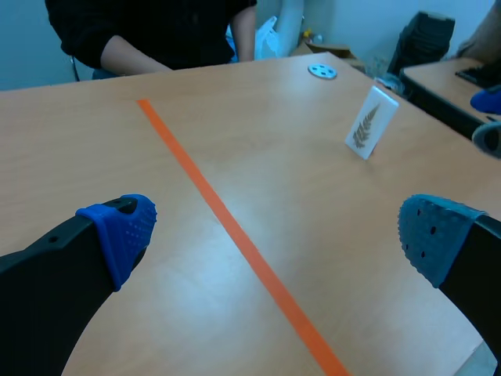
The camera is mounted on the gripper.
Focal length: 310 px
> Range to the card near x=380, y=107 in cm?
49.8 cm
